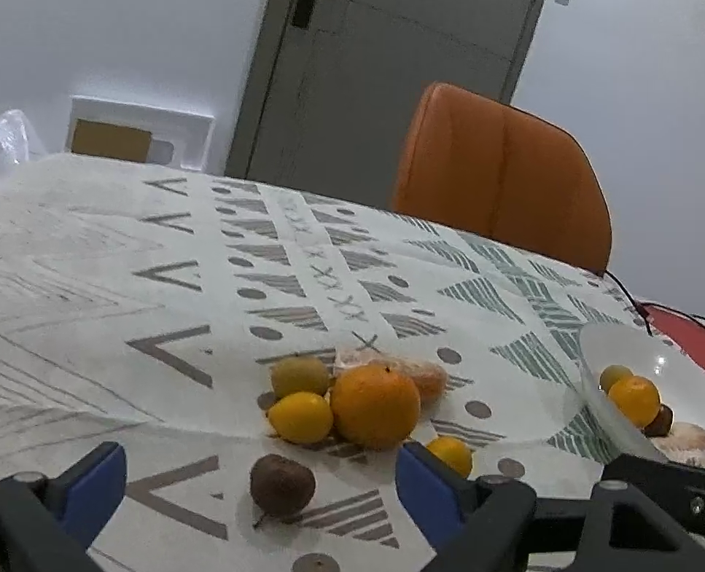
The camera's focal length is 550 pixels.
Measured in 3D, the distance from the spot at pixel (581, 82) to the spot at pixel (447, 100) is 90.2 cm.
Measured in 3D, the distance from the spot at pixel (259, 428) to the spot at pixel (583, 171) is 87.3 cm.
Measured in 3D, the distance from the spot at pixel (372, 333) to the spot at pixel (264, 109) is 143.5 cm.
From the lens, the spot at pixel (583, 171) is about 91.7 cm away.
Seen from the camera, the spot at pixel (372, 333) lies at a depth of 32.8 cm.
